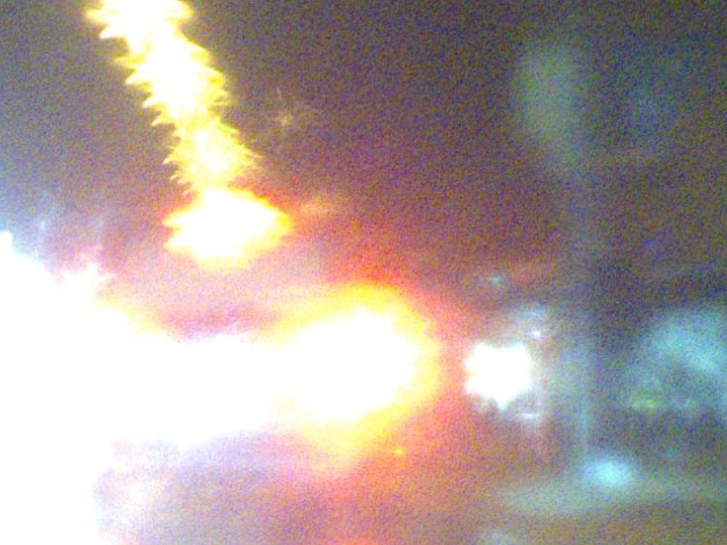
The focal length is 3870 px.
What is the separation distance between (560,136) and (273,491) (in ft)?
13.4

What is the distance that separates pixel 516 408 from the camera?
3107 cm

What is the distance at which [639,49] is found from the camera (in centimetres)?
2663

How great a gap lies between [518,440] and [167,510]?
789 cm

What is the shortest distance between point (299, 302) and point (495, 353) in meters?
7.56

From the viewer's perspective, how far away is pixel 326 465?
77.3 ft

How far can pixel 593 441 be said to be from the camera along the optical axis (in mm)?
30466

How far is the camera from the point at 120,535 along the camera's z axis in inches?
927

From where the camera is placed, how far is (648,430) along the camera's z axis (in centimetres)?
2721

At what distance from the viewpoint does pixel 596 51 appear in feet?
87.3

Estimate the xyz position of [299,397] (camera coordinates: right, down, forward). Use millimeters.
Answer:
(-389, 757, 23566)

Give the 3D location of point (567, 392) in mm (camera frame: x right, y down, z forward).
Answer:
(1585, 938, 30238)

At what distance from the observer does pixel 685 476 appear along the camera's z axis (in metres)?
26.8

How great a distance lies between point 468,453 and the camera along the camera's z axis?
30888mm

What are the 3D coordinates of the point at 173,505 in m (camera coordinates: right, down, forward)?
(-1.15, 1.41, 23.50)
